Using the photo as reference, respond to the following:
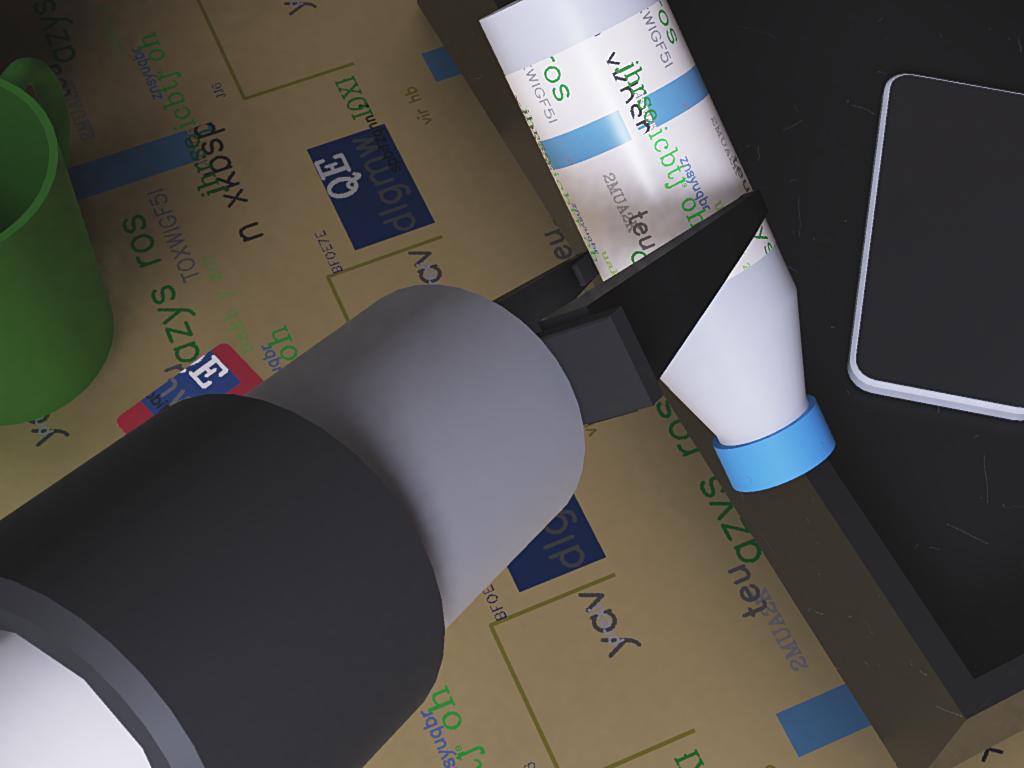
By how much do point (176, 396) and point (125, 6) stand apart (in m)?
0.20

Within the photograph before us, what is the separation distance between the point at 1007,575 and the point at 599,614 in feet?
0.50

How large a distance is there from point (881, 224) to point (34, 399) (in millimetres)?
344

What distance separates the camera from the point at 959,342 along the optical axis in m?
0.69

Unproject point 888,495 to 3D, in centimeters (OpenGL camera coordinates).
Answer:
(14.3, -4.2, -66.4)

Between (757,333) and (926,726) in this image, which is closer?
(757,333)

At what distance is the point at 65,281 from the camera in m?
0.63

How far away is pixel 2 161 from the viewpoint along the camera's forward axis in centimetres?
65.5

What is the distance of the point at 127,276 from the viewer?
27.83 inches

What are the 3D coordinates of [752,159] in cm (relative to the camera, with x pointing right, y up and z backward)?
(10.2, 9.5, -74.1)

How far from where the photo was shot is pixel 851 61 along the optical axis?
769 mm

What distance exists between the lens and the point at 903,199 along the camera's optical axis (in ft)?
2.37

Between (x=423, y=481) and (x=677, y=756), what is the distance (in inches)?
13.01

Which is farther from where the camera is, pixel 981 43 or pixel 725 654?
pixel 981 43

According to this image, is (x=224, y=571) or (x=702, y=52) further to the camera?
(x=702, y=52)

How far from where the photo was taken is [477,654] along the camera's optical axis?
2.072 feet

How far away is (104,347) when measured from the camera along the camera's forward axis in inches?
26.85
